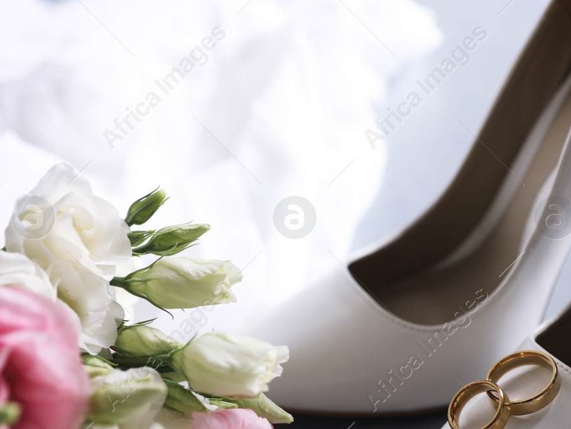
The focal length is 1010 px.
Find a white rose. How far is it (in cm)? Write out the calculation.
Pixel: (74, 248)
Opposite edges: (44, 174), (112, 342)
Span in pixels = sqrt((112 - 44)^2 + (342 - 174)^2) = 181 px
Actual span: about 4.3 cm
Depth = focal length * actual span / span in pixels = 1010 * 4.3 / 181 = 24.0 cm
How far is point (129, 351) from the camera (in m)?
0.256
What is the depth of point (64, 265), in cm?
24.0
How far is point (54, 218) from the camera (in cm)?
24.0
